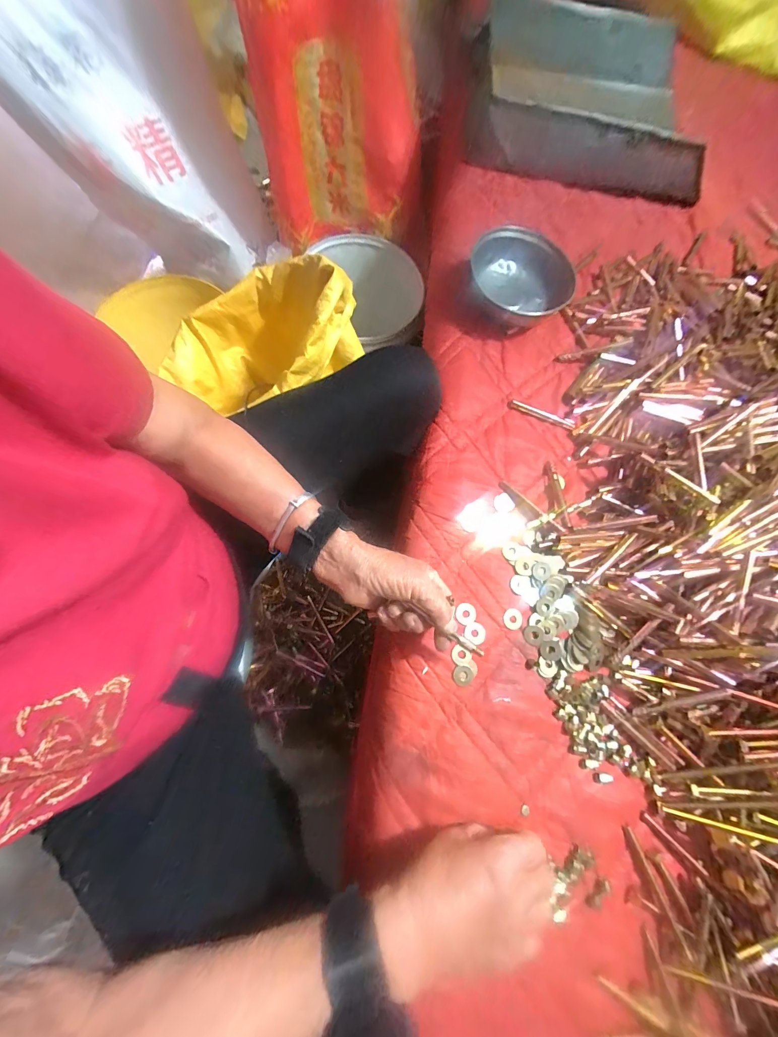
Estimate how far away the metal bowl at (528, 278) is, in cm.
48.2
